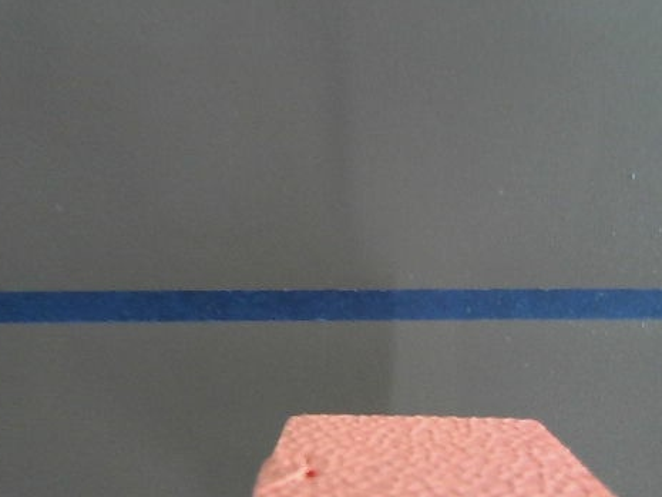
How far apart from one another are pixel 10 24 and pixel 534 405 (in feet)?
0.672

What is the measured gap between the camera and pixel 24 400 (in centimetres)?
21.1

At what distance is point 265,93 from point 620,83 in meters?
0.115

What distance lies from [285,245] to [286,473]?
0.261ft

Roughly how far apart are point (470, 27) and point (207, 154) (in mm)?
93

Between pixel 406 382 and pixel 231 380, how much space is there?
5.6cm

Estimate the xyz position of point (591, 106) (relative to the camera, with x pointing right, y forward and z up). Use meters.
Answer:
(0.084, 0.210, 0.046)

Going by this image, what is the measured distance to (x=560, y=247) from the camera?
0.211 metres

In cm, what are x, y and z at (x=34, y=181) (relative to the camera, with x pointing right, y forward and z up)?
(-9.2, 21.2, 2.1)

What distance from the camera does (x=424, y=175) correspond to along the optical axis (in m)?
0.211

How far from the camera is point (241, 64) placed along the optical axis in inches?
8.30

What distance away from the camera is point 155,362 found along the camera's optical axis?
0.211 meters

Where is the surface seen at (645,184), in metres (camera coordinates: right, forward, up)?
(0.102, 0.210, 0.021)

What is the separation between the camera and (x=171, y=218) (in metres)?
0.211

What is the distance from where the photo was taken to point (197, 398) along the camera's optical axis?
0.211 m

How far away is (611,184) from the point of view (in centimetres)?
21.1

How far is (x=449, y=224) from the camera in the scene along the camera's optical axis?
21.1cm

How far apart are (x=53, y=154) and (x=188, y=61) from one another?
5.1cm
